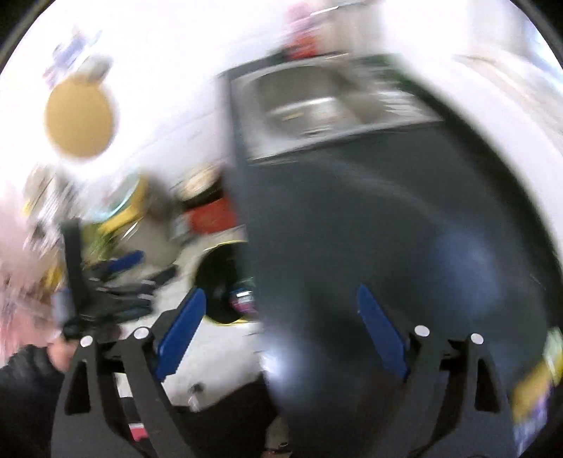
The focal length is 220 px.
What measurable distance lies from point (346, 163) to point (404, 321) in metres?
0.298

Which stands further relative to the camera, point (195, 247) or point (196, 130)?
point (195, 247)

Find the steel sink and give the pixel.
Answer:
[310, 98]

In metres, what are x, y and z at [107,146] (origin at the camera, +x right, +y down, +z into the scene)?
(-0.987, -0.477, 0.832)

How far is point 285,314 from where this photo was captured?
0.241 m

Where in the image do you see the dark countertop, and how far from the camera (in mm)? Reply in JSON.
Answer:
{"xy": [369, 218], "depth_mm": 280}

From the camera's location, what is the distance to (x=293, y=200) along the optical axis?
1.032 feet

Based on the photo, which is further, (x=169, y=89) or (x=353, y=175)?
(x=169, y=89)

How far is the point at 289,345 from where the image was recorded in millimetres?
220

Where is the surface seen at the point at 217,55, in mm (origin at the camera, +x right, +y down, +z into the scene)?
(-313, -836, 727)

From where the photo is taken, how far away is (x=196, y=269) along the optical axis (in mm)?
658

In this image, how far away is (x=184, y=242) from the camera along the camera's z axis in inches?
49.04

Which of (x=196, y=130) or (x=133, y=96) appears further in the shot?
(x=196, y=130)

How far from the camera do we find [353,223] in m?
0.282

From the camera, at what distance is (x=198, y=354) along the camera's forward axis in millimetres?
929

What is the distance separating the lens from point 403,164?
0.311m

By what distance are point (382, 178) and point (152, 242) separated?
1.206 m

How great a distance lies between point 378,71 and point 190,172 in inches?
41.39

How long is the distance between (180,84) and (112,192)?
2.089 ft
